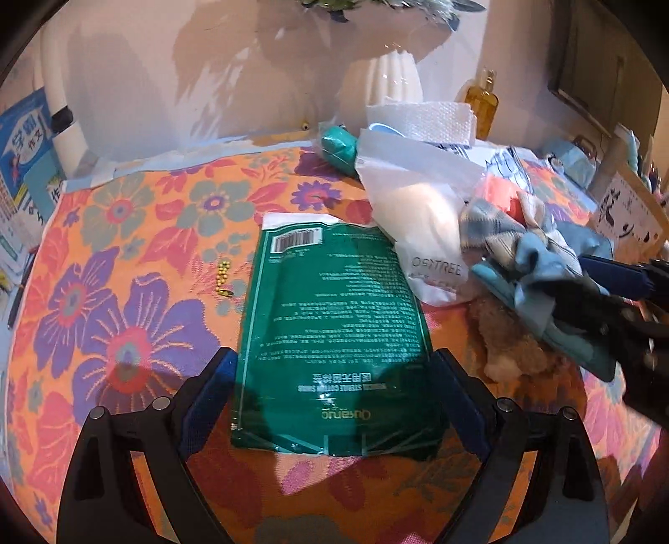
The z-distance from the camera to the teal ball @ [339, 147] is 19.1 cm.
The distance from the camera to the white pouch @ [422, 234] is 11.7 cm.
The depth at the brown plush @ [514, 347] is 9.6 cm.
